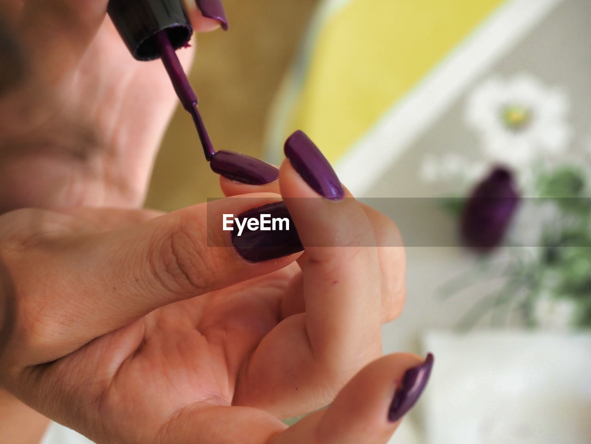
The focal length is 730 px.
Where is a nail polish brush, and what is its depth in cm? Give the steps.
Pixel: (183, 88)
Endpoints: (159, 31), (212, 157)
Apparent size = √((212 − 159)² + (157 − 31)²) = 137 px
Real size ≈ 2.9 cm
Distance from the camera = focal length × real size ÷ apparent size = 730 × 2.9 ÷ 137 = 15.5 cm
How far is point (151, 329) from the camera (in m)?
0.152
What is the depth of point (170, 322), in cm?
15.4
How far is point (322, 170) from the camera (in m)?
0.132
